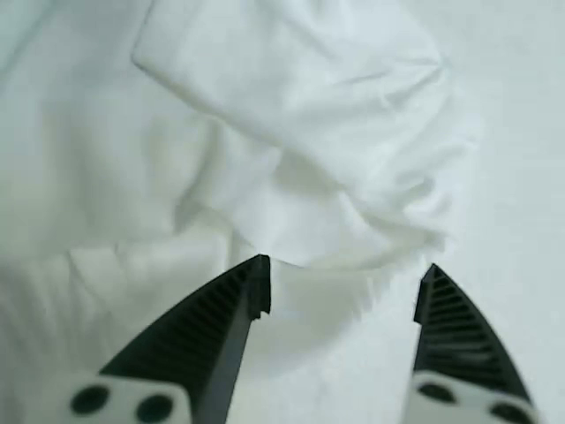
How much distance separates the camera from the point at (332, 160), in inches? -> ~6.9 in.
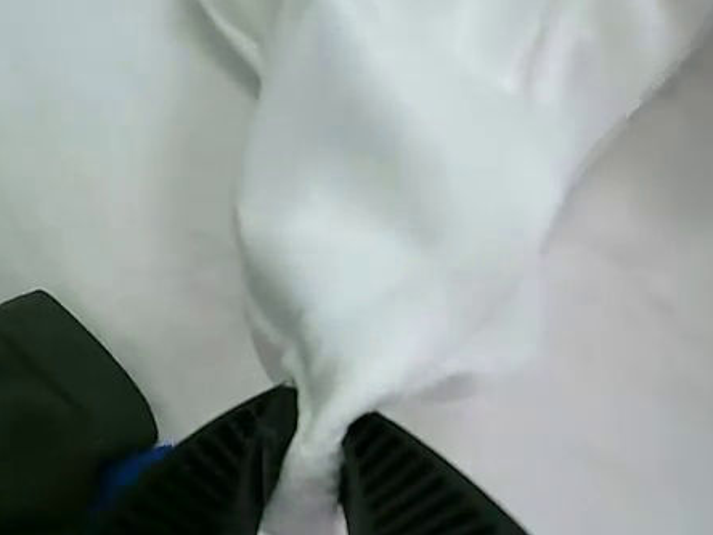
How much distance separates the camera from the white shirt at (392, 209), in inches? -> ~5.7 in.
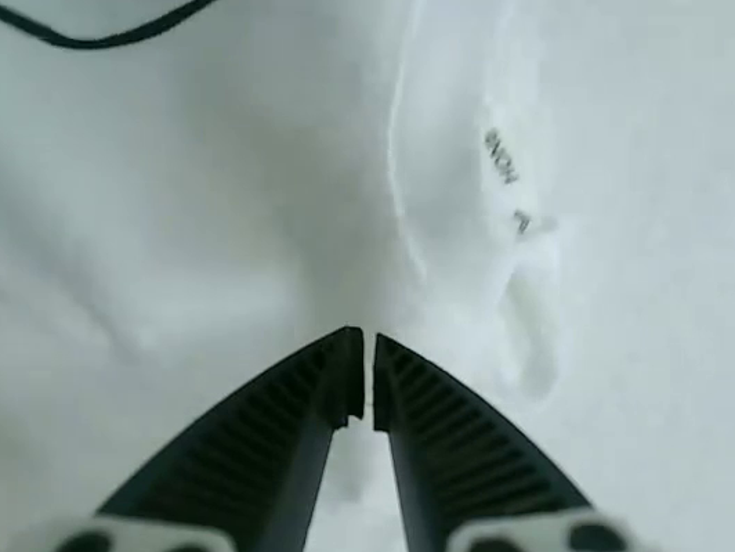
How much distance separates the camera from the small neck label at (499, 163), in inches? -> ~6.3 in.
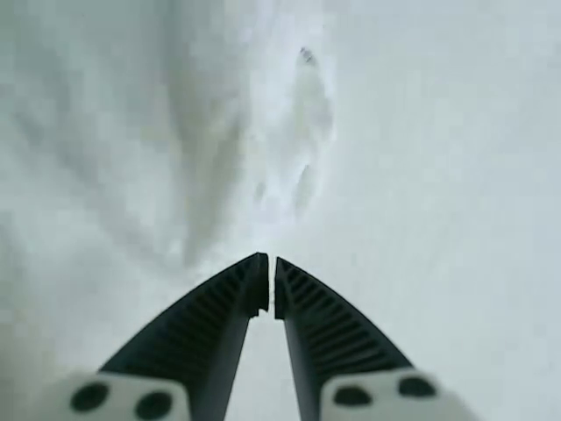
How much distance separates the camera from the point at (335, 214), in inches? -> ~8.3 in.
